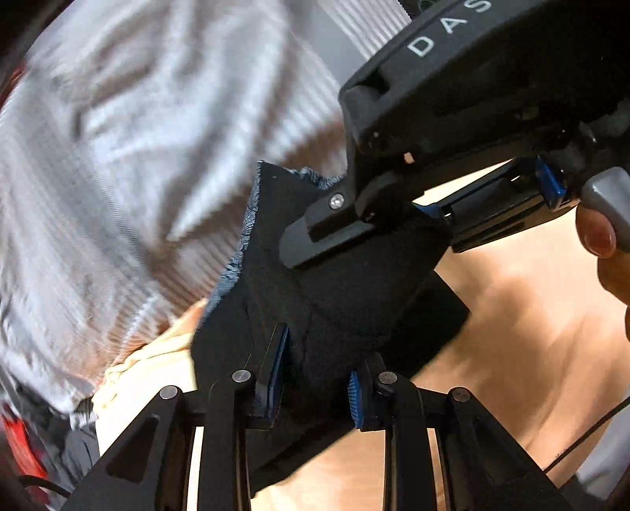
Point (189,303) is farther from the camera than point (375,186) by 28.9 cm.
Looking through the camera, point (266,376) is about 7.8 cm away.
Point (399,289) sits 8.3 cm from the camera.
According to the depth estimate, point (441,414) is 5.9 cm from the camera.
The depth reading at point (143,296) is 29.8 cm.
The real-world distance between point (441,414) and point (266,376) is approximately 6.1 cm.
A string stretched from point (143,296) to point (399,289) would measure 36.2 cm.
